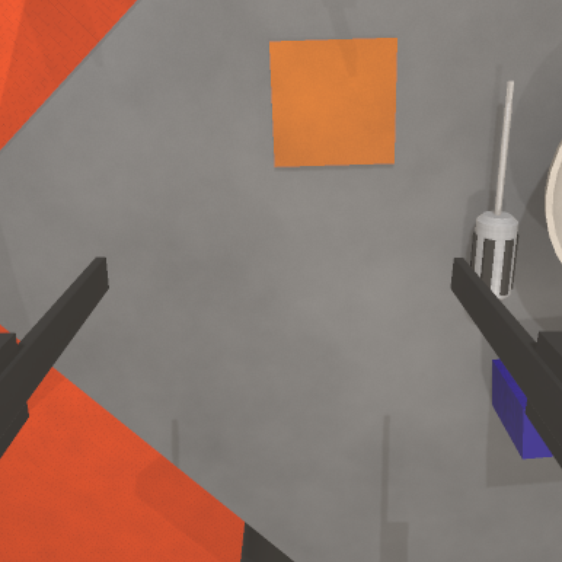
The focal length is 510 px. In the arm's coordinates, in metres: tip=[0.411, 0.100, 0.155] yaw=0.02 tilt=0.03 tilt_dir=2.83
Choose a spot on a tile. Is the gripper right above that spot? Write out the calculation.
Tile: pixel (334, 101)
Spot straight below the gripper: (287, 190)
Gap right in the image ~ 0.022 m
Gap up in the image ~ 0.045 m
Image right, in the arm's axes = (cos(yaw), sin(yaw)) = (cos(0.02), sin(0.02)) = (1.000, 0.020)
Image up, in the arm's axes = (-sin(yaw), cos(yaw)) = (-0.020, 1.000)
Move = gap right * image right + gap up * image up = 0.022 * (1.000, 0.020) + 0.045 * (-0.020, 1.000) = (0.021, 0.045) m
New position = tip + move = (0.411, 0.100) + (0.021, 0.045) = (0.432, 0.145) m
Length of the move = sqrt(0.021**2 + 0.045**2) = 0.050 m
Lined up (within 0.02 m)? 0.050 >= 0.02, so no
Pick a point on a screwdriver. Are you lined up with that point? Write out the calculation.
Screwdriver: pixel (497, 227)
Spot straight below the gripper: (287, 190)
Gap right in the image ~ 0.101 m
Gap up in the image ~ -0.012 m
Image right, in the arm's axes = (cos(yaw), sin(yaw)) = (cos(0.02), sin(0.02)) = (1.000, 0.020)
Image up, in the arm's axes = (-sin(yaw), cos(yaw)) = (-0.020, 1.000)
Move = gap right * image right + gap up * image up = 0.101 * (1.000, 0.020) + (-0.012) * (-0.020, 1.000) = (0.101, -0.010) m
New position = tip + move = (0.411, 0.100) + (0.101, -0.010) = (0.512, 0.090) m
Length of the move = sqrt(0.101**2 + (-0.010)**2) = 0.101 m
Lined up (within 0.02 m)? 0.101 >= 0.02, so no
